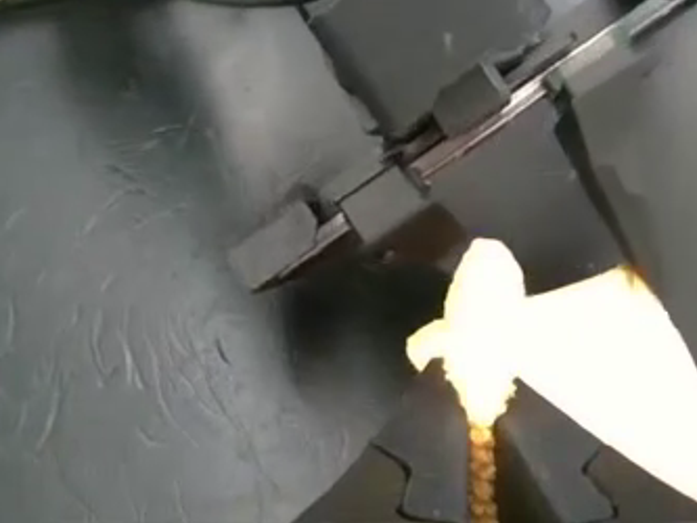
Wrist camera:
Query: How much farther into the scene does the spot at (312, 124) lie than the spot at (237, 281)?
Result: 2 in
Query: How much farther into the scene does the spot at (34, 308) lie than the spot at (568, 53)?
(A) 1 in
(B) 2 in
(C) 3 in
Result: C
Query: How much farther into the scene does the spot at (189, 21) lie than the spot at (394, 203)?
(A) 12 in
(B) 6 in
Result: B
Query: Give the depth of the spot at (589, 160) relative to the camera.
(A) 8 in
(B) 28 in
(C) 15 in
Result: A
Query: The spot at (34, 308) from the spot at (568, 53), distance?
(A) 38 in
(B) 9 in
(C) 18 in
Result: B
